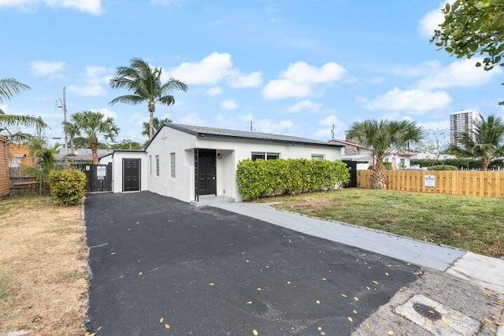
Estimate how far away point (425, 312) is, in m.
2.99
